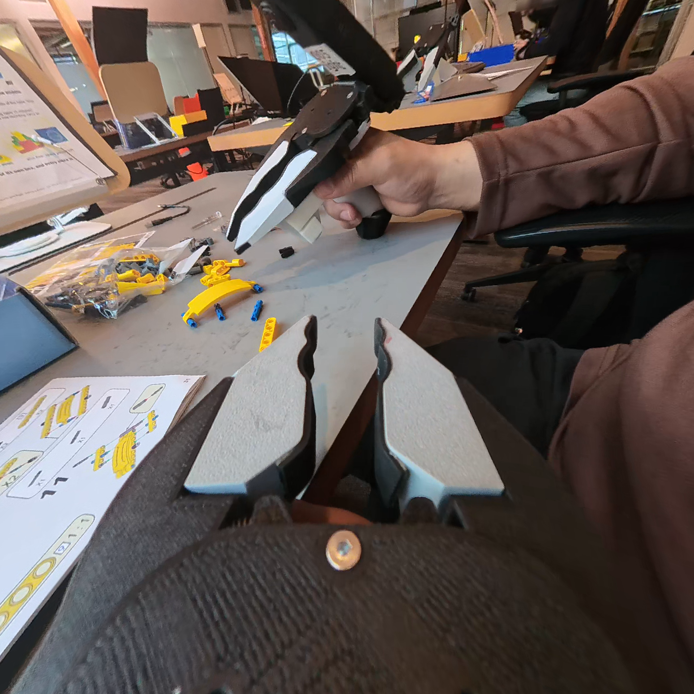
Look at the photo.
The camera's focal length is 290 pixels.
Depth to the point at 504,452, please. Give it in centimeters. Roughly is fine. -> 7 cm
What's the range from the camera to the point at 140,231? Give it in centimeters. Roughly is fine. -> 49 cm
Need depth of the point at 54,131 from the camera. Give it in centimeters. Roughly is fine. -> 47 cm
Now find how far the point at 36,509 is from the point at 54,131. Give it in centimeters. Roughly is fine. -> 62 cm
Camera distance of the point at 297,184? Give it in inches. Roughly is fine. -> 9 in
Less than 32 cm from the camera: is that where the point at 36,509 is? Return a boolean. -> true
